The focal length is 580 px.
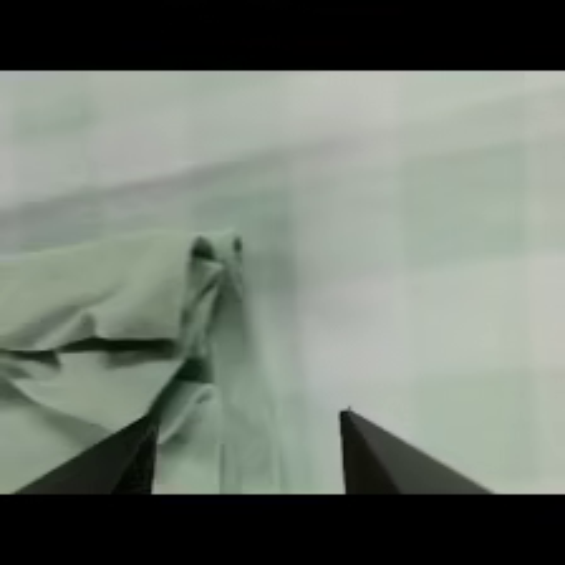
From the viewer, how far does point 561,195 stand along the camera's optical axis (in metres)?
0.190

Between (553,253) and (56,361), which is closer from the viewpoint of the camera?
(553,253)

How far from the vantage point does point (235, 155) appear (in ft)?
0.724

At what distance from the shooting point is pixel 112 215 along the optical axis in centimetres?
23.8

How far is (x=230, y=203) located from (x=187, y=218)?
0.061 ft

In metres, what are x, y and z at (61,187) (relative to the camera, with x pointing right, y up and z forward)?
(-0.077, 0.054, 0.244)

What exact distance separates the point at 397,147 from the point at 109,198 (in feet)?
0.377

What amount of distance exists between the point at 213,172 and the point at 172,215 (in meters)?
0.023

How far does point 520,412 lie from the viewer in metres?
0.196

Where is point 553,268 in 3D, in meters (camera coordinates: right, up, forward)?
(0.102, 0.015, 0.191)

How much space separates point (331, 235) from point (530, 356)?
3.12 inches

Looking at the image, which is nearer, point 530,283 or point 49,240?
point 530,283

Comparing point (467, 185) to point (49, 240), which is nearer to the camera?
point (467, 185)

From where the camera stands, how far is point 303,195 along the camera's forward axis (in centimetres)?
21.4

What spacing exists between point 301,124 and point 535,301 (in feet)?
0.335

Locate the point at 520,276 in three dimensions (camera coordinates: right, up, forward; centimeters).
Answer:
(9.2, 1.3, 19.4)

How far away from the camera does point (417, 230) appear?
0.203 m

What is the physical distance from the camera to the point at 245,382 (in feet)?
0.733

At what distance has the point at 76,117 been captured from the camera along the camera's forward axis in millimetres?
240

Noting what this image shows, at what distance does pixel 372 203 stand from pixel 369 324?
43mm

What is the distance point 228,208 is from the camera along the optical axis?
22.3 centimetres
